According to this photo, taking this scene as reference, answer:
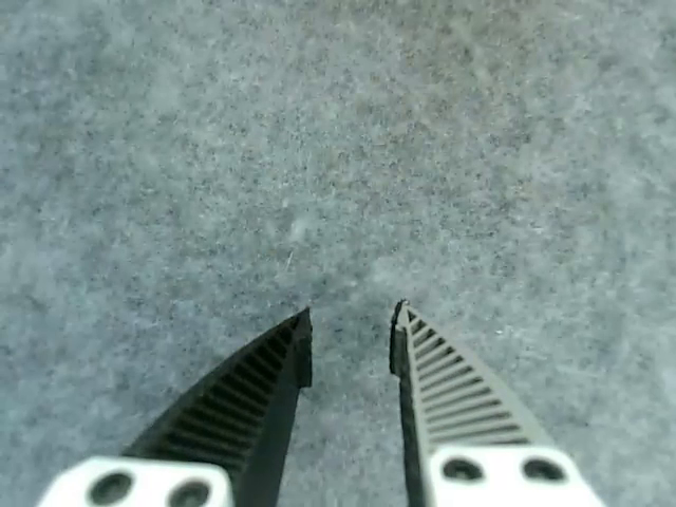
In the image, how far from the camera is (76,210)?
14.2cm

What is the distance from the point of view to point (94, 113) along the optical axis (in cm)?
14.5

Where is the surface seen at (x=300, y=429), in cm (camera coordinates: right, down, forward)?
(-1.0, 4.8, 13.1)

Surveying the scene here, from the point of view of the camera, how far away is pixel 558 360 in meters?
0.131

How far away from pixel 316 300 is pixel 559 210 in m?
0.073

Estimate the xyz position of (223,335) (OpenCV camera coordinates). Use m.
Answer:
(-0.032, 0.023, 0.135)

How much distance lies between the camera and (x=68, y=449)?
133 mm

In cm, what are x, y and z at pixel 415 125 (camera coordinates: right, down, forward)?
(2.3, -3.8, 14.1)

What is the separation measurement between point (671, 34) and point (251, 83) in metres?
0.126

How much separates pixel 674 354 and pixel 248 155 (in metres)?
0.131

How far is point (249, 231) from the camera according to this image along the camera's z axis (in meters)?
0.139

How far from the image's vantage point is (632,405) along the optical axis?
12.8 centimetres

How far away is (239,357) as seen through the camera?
0.108 metres

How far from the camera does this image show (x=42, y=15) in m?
0.150

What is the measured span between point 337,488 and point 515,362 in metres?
0.059

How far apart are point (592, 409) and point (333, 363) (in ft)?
0.231

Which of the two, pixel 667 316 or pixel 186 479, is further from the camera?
pixel 667 316

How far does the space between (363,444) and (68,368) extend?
86 millimetres

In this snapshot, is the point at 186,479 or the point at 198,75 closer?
the point at 186,479

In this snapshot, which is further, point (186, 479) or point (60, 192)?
point (60, 192)

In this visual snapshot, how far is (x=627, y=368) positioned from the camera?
0.424 feet
